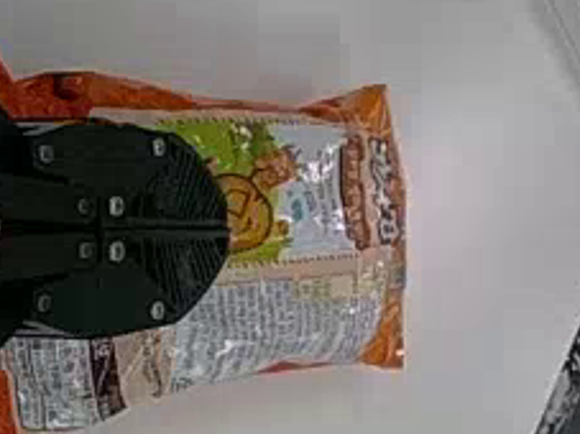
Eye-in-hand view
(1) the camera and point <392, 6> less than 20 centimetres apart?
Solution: No
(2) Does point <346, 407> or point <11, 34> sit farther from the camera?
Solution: Point <346, 407>
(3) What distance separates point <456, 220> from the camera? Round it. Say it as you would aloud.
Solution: Forty-two centimetres
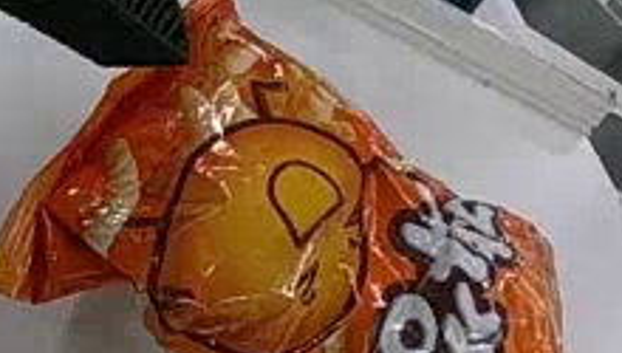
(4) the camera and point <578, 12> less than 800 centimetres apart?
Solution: Yes
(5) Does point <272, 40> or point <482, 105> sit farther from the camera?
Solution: Point <482, 105>
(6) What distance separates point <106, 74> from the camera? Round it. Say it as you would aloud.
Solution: Thirty-two centimetres
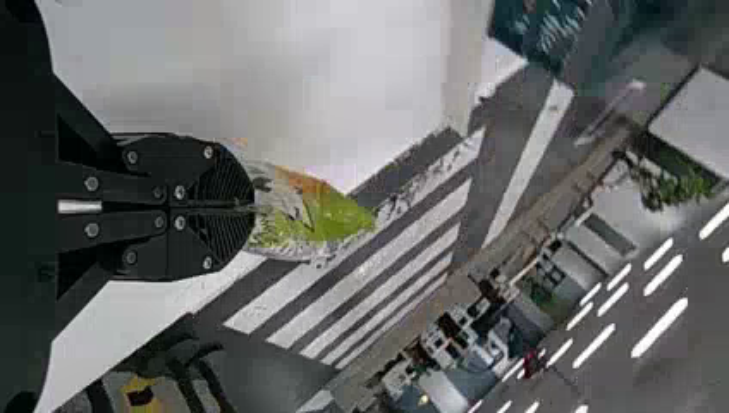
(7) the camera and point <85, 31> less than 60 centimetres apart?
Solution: Yes
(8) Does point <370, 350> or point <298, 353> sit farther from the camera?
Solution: Point <370, 350>
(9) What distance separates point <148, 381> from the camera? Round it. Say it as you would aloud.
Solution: Two hundred five centimetres
